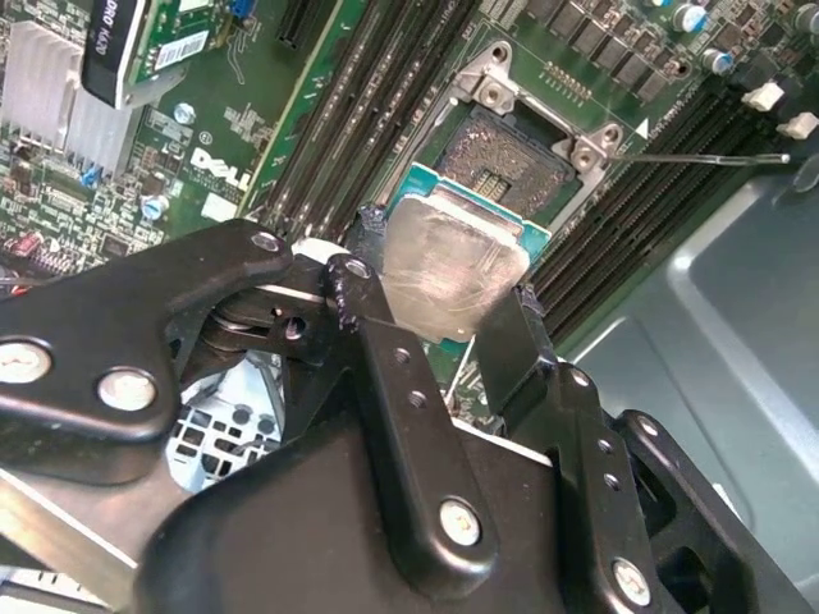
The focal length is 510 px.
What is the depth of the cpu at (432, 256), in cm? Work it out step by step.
Actual span ≈ 3.9 cm
Edge pixels: (385, 231), (502, 293)
Span in the image = √((502 − 385)² + (293 − 231)²) = 132 px
Depth = focal length × actual span / span in the image = 510 × 3.9 / 132 = 15.1 cm
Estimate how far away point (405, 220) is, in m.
0.137
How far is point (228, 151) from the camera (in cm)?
20.9
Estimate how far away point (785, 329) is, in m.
0.176
